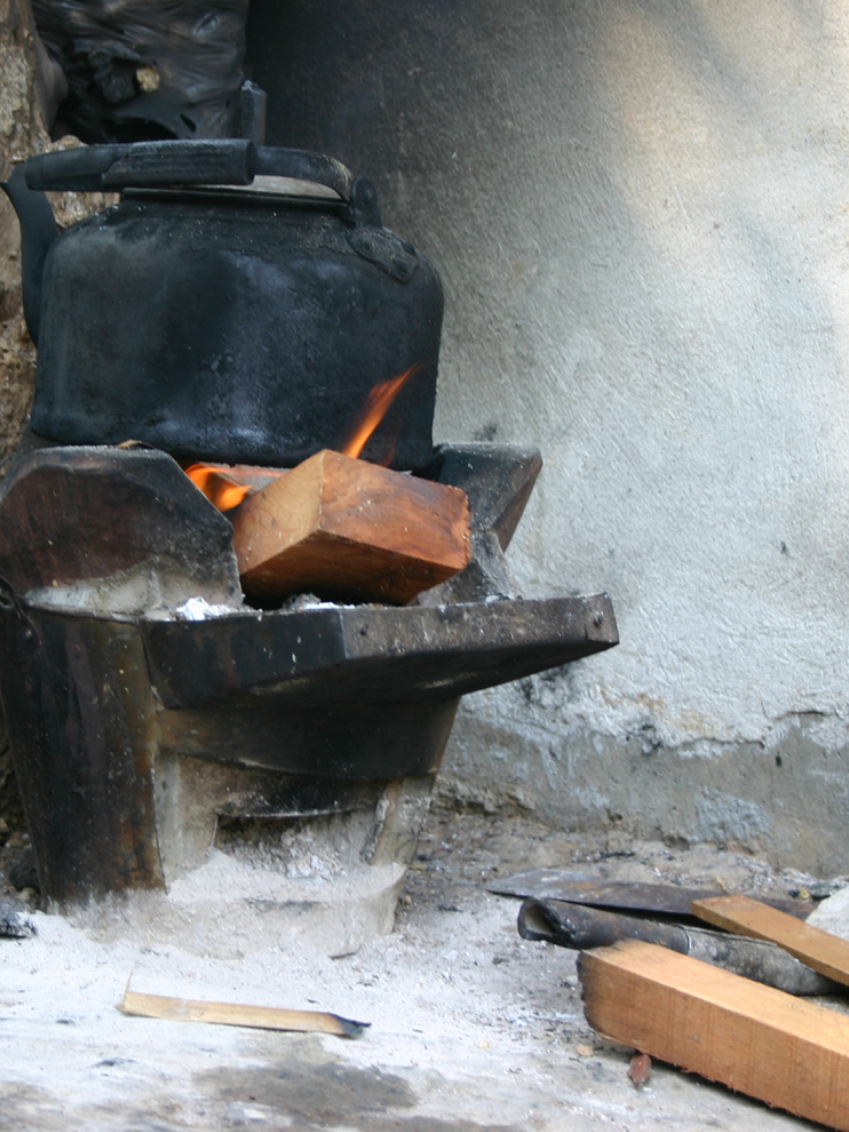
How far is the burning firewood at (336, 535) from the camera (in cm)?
207.6
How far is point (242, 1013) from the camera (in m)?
1.919
